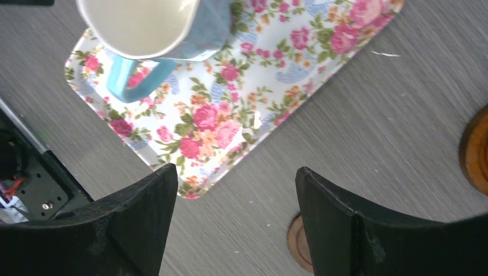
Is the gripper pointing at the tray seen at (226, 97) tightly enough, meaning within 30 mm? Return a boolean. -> False
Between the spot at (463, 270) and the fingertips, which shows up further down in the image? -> The spot at (463, 270)
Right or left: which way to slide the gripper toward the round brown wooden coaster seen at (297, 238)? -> Right
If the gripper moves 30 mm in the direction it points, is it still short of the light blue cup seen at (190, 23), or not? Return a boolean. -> True
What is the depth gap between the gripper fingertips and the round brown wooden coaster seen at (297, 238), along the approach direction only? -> Approx. 13 mm
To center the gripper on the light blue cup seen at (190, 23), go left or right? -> Left
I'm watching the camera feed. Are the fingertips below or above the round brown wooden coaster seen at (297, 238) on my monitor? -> Above
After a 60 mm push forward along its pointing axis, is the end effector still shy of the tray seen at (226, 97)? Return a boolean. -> True
